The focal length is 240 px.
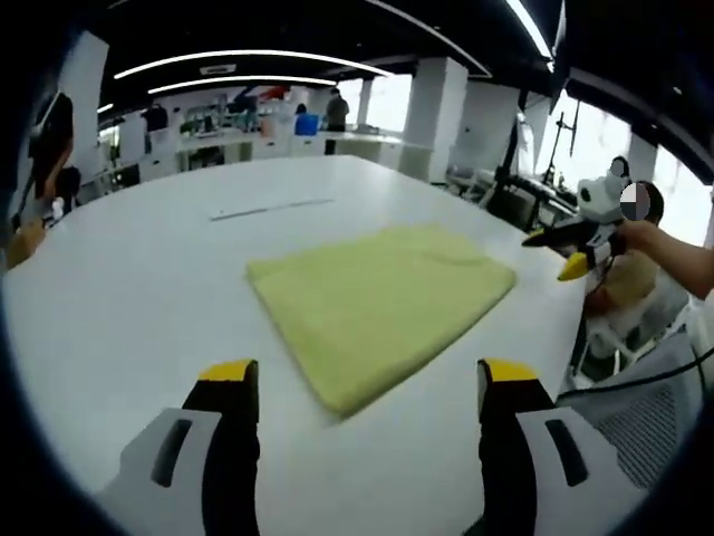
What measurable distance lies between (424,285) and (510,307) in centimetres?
13.6

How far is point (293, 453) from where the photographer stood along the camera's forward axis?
0.407ft

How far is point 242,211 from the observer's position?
43.7 cm

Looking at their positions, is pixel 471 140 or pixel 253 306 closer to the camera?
pixel 253 306

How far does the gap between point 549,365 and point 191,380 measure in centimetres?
38.7

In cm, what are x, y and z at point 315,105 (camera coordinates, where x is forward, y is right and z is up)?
(503.5, -134.0, 409.8)

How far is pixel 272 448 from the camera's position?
0.124 metres

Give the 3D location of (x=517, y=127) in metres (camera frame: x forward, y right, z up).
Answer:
(0.607, 0.529, 0.480)

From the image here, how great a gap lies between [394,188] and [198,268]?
0.599 meters

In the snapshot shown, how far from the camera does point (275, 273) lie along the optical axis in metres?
0.292

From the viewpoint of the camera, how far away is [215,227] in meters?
0.376

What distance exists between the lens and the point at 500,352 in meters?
0.226

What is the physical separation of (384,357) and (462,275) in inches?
8.16

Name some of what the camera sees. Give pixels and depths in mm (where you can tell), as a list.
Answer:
- white table (145,290)
- pale yellow garment (379,296): 283 mm

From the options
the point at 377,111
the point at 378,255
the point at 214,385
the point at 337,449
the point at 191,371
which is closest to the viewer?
the point at 214,385

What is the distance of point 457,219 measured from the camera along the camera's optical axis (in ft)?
1.871

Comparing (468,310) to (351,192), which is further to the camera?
(351,192)

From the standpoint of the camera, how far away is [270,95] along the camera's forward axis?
4378 millimetres
